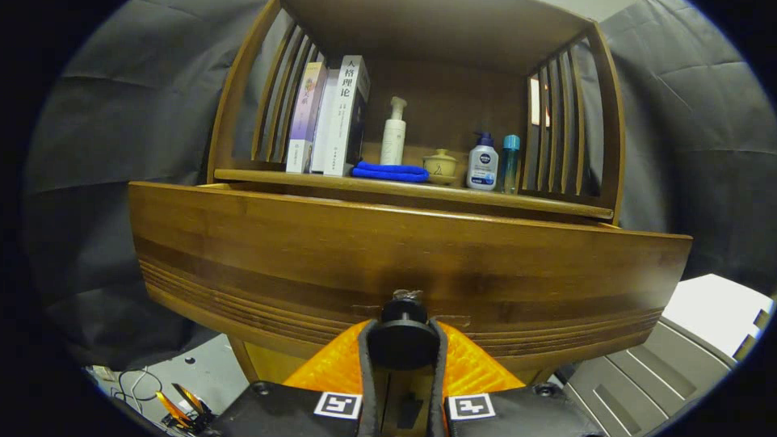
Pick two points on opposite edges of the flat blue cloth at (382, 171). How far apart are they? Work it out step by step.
True span ≈ 13.4 cm
Opposite edges: (352, 169), (429, 175)
Apparent span = √((429 − 352)² + (175 − 169)²) = 77 px
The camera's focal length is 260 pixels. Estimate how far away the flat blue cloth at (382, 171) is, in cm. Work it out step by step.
Depth = focal length × true span ÷ apparent span = 260 × 13.4 ÷ 77 = 45.2 cm
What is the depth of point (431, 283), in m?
0.171
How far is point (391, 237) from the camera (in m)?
0.165
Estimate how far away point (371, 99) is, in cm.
58.0
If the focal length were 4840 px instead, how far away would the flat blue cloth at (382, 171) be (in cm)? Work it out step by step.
Depth = focal length × true span ÷ apparent span = 4840 × 13.4 ÷ 77 = 842.3 cm
